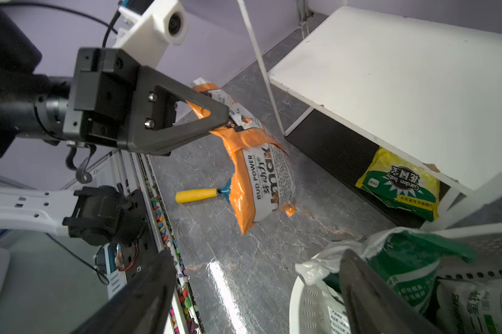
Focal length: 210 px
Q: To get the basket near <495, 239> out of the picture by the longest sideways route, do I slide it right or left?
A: Left
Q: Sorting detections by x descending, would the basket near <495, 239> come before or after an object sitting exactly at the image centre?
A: Before
